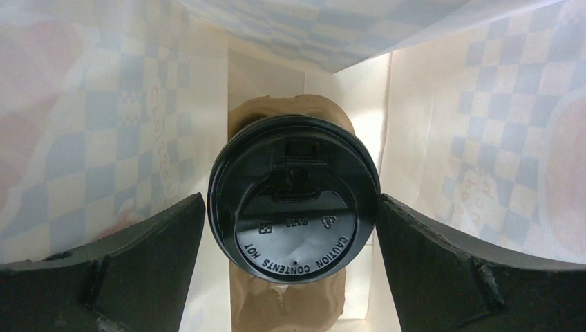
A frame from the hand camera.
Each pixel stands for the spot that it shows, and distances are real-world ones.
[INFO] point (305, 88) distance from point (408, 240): 17.4 centimeters
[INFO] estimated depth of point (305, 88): 25.0 centimeters
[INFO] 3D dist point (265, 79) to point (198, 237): 14.6 centimeters
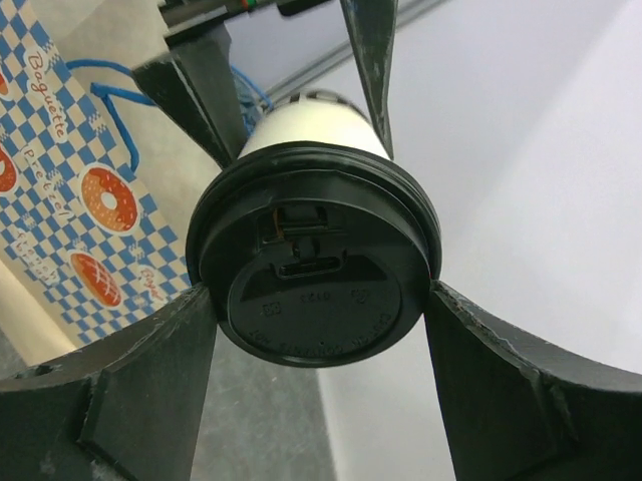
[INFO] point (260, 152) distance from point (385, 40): 8.5 centimeters
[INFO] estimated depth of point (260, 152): 13.2 centimeters
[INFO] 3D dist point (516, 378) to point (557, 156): 71.5 centimeters
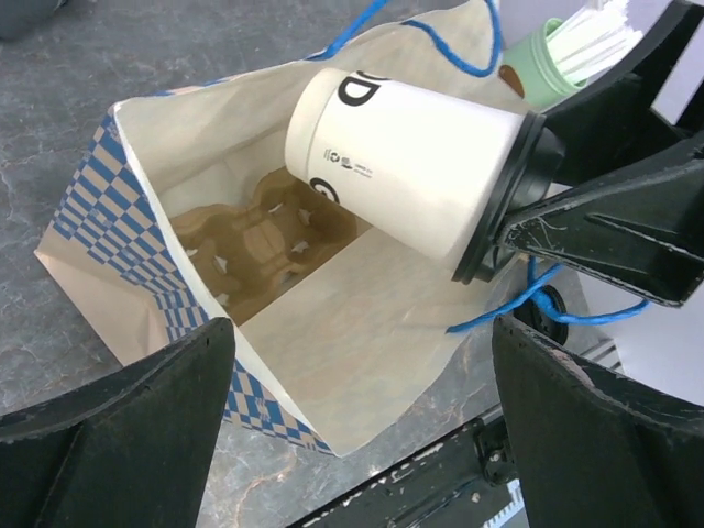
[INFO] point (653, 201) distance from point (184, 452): 18.6 centimeters
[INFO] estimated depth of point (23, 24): 37.9 centimeters
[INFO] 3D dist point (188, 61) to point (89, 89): 10.3 centimeters
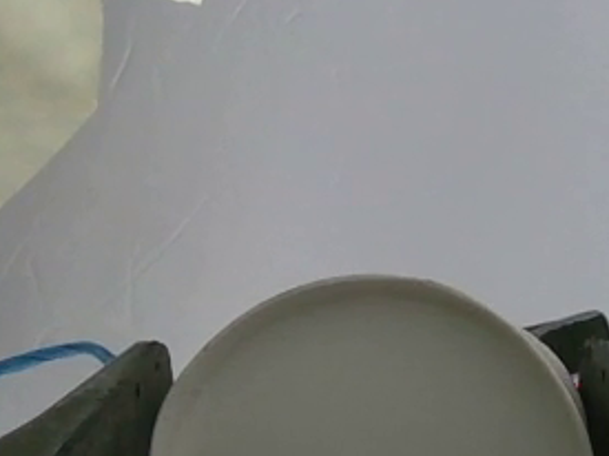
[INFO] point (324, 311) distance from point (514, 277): 77.2 centimeters
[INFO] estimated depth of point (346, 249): 86.8 centimeters
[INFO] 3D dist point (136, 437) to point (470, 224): 77.1 centimeters
